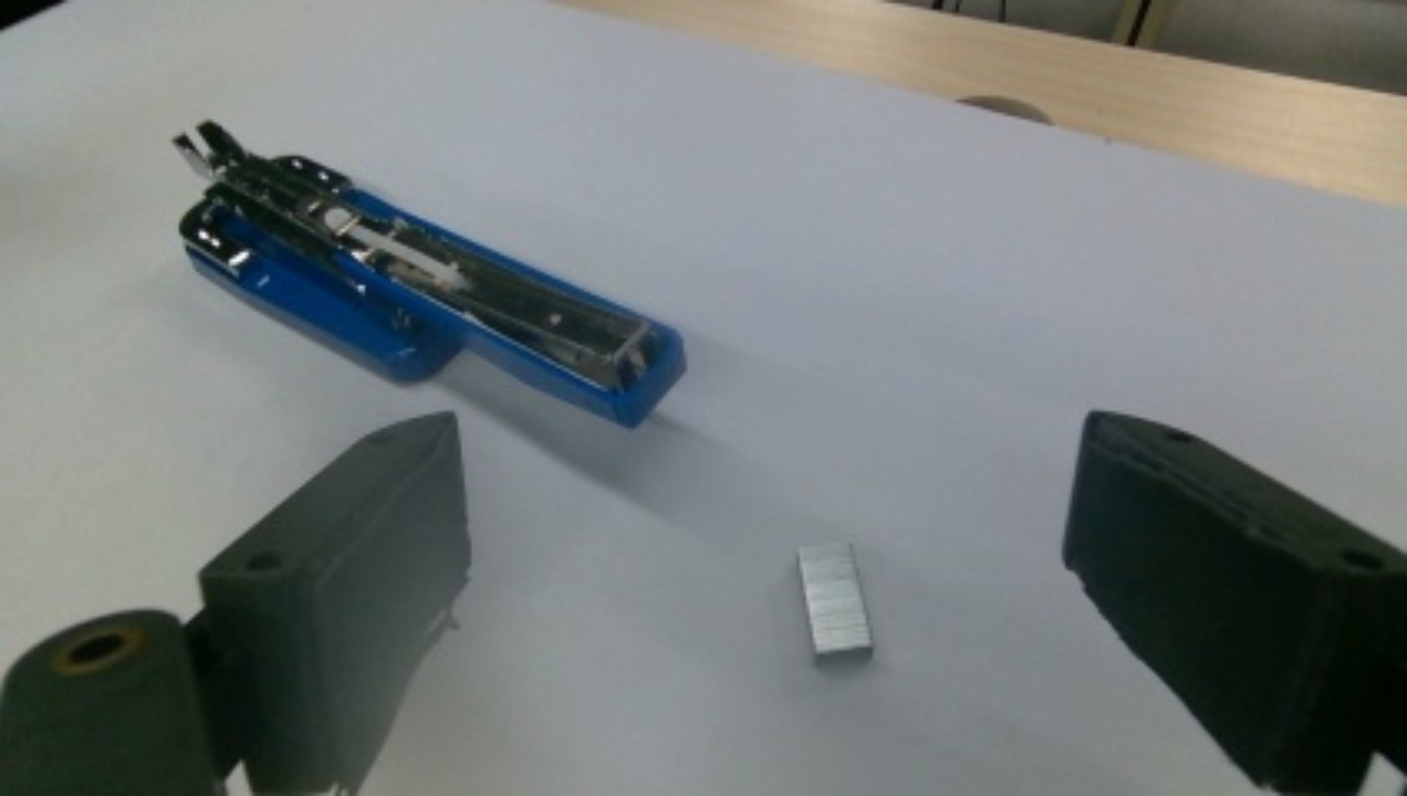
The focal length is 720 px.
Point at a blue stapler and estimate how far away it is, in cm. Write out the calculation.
Position in the image: (363, 273)
Opposite edges: (375, 371), (441, 230)
Apparent span = √((441 - 375)² + (371 - 230)²) = 156 px
Physical span ≈ 4.7 cm
Distance = focal length · physical span / apparent span = 720 · 4.7 / 156 = 21.7 cm
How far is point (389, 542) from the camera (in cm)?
7.3
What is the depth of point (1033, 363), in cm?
19.6
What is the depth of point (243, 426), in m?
0.218
